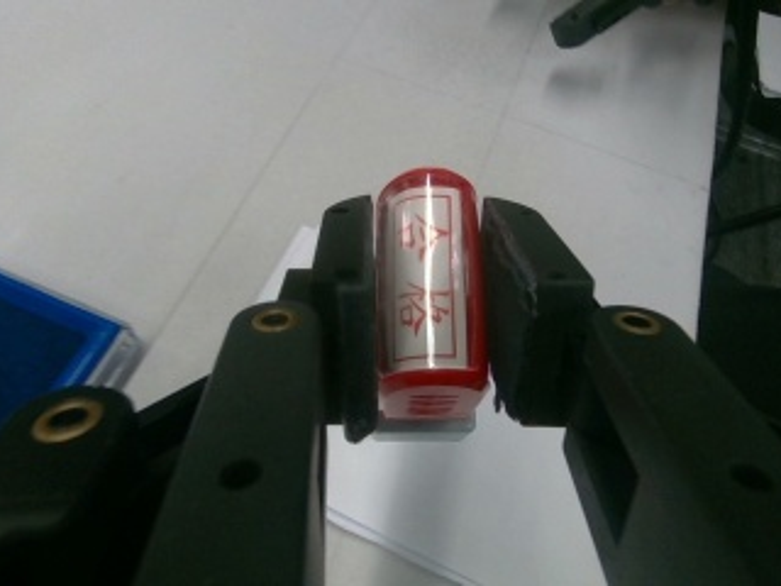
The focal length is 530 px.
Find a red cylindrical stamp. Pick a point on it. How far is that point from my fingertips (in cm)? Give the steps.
Where the fingertips would meet: at (414, 270), depth ≈ 10.8 cm
Red cylindrical stamp: at (430, 343), depth ≈ 9.7 cm
Ahead = object depth − fingertip depth = 9.7 − 10.8 = -1.1 cm
Right of the fingertips ≈ 0.3 cm
Down from the fingertips ≈ 1.4 cm
Straight-line distance = √(ahead² + right² + down²) = √((-1.1)² + 0.3² + 1.4²) = 1.8 cm
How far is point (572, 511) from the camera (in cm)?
18.2
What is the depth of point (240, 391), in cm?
6.5
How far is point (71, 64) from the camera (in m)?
0.258
